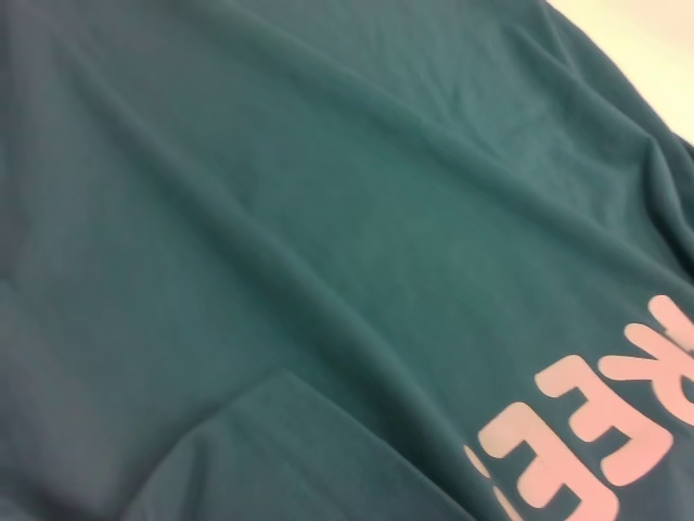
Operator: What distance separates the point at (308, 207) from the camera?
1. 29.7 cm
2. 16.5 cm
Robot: 1
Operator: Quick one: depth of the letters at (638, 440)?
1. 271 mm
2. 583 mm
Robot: 1
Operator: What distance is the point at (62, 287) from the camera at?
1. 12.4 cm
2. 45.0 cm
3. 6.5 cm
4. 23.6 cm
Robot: 4
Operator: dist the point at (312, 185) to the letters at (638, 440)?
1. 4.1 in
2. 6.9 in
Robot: 2
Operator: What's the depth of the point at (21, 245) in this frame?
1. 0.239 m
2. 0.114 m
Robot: 1
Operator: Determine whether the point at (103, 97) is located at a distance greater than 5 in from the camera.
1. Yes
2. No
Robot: 1
